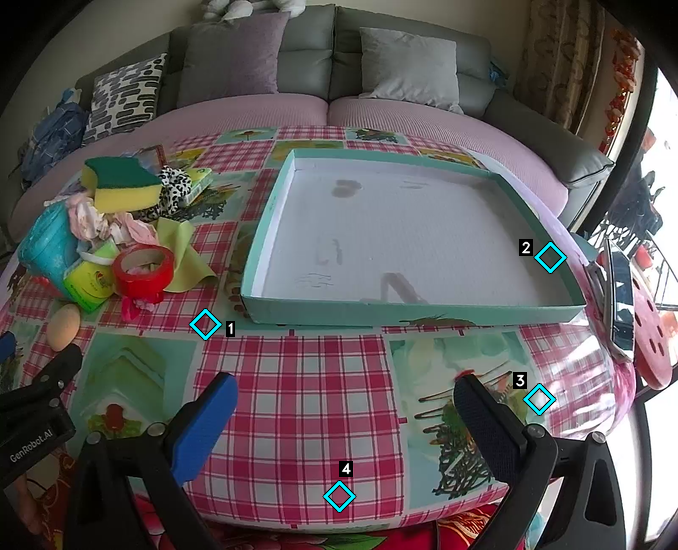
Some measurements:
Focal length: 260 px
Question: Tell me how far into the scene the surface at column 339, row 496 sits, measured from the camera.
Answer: Around 11 centimeters.

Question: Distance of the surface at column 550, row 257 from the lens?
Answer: Its depth is about 22 centimeters.

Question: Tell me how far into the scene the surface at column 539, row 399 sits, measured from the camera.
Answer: Its depth is about 14 centimeters.

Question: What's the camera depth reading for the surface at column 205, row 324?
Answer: I'd estimate 17 centimeters.

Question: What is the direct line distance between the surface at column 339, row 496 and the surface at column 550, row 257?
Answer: My estimate is 29 centimeters.

